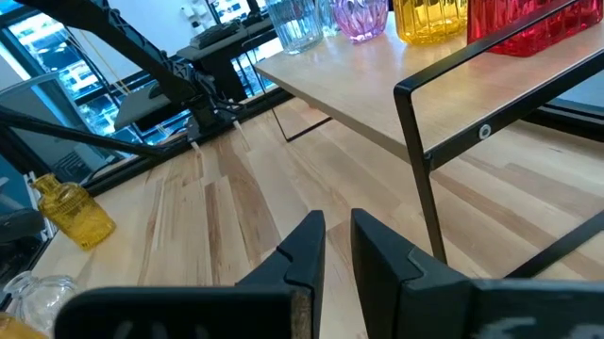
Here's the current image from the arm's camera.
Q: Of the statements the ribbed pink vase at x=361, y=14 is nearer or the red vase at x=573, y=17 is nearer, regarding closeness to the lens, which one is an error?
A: the ribbed pink vase is nearer
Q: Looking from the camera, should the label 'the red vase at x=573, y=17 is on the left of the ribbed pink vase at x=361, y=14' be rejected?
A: yes
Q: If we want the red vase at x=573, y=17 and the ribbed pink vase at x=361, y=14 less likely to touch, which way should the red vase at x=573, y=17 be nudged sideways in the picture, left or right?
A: right
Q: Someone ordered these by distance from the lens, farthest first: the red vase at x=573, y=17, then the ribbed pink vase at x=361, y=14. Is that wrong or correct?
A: wrong
